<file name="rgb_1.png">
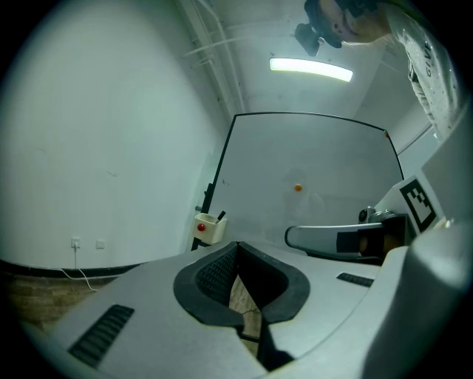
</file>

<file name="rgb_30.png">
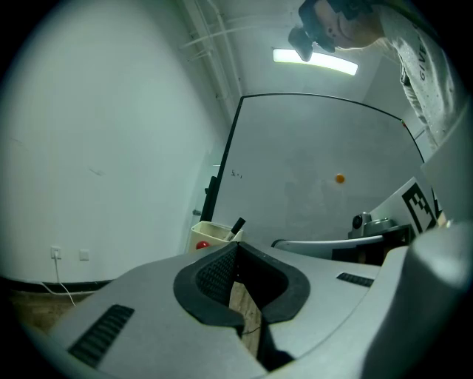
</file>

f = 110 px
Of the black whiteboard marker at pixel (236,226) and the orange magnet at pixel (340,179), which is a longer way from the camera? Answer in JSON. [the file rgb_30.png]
{"answer": "orange magnet"}
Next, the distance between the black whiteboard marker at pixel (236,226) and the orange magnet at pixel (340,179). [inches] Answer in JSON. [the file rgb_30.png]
{"answer_in": 15}
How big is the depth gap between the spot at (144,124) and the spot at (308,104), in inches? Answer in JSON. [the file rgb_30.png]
{"answer_in": 18}
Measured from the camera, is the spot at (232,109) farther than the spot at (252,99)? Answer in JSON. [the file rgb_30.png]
{"answer": true}
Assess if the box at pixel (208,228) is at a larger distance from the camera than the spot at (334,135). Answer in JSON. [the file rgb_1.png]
{"answer": false}
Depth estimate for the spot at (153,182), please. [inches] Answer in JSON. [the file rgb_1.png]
{"answer_in": 50}
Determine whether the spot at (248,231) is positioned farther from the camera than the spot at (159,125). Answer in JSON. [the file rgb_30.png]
{"answer": false}
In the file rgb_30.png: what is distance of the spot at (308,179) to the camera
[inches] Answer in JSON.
{"answer_in": 14}
